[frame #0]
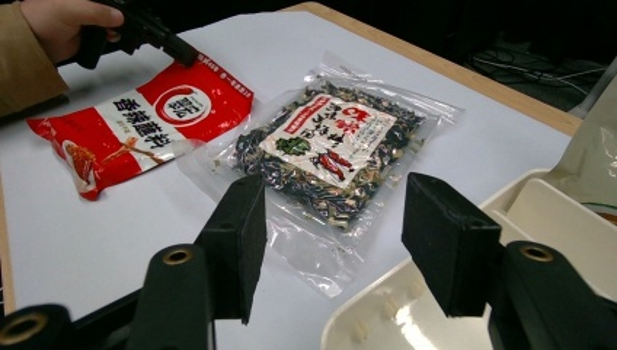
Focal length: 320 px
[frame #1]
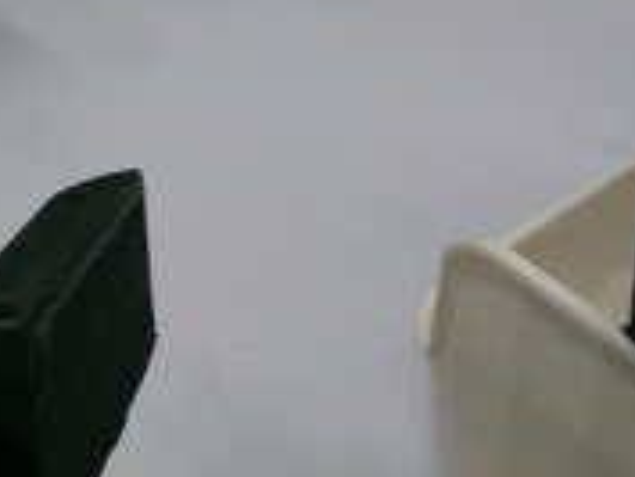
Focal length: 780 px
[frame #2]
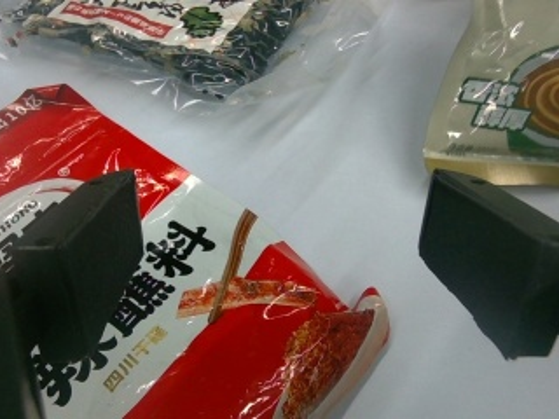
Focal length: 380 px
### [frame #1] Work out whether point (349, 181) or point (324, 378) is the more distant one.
point (349, 181)

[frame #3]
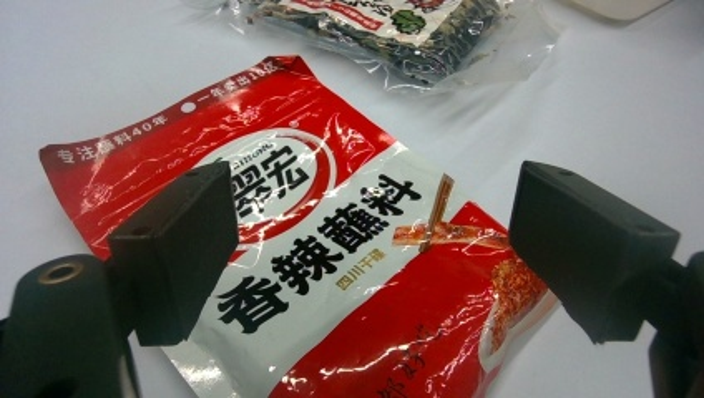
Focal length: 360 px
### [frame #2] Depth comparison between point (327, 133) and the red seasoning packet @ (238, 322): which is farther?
point (327, 133)

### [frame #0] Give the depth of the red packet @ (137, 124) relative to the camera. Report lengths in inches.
14.3

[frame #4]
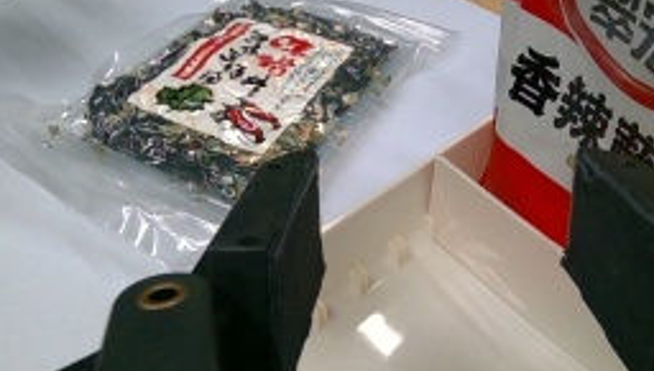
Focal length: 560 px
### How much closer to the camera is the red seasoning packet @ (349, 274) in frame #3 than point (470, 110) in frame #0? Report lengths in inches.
8.7

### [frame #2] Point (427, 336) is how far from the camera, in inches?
6.1

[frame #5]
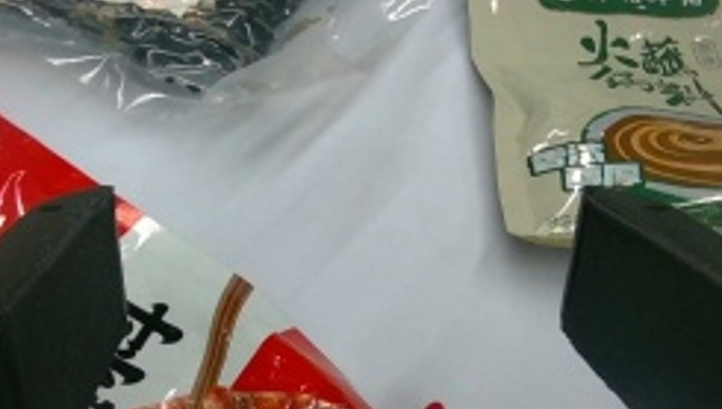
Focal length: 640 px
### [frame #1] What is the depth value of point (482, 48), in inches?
14.4

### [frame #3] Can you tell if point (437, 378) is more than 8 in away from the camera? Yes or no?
No

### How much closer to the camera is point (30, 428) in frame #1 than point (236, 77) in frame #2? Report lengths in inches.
5.5

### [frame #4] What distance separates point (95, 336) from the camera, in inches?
10.7

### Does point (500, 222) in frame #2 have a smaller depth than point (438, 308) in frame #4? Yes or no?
Yes

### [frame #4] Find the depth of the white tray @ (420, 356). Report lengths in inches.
9.8

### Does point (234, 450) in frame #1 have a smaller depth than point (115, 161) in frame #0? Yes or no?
Yes

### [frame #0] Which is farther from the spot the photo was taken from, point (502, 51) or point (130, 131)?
point (502, 51)

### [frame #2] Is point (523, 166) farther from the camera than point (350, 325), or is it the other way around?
point (523, 166)

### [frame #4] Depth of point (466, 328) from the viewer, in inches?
10.1

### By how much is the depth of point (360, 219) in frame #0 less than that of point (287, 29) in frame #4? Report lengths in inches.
5.9

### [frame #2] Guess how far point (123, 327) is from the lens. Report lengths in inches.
5.4

